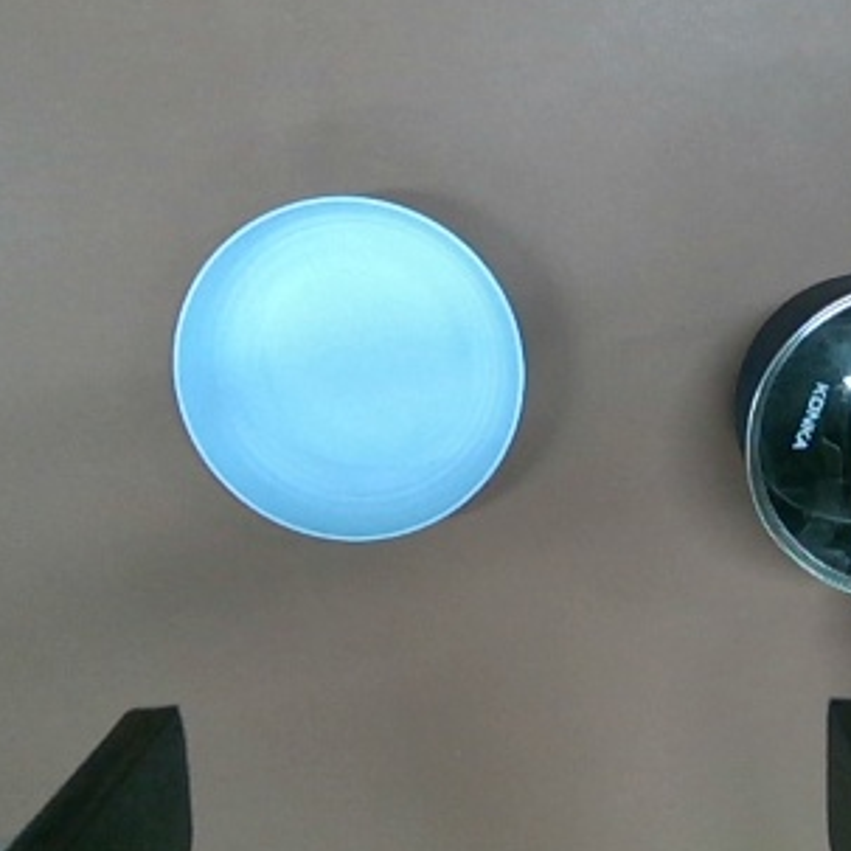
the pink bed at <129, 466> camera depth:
not in this picture
